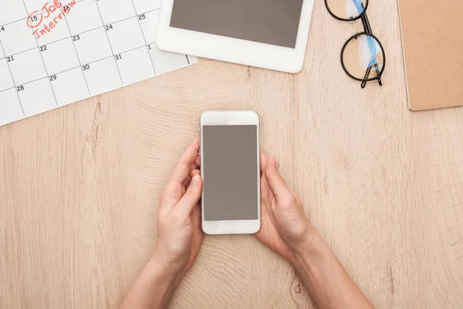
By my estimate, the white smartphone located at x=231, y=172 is 63 cm from the camera.
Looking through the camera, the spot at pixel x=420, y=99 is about 64 cm away.
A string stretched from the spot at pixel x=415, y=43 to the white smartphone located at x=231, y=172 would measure 26 cm.
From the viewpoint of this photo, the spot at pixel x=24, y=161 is 64 cm away.
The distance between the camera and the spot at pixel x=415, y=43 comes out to 64 cm.
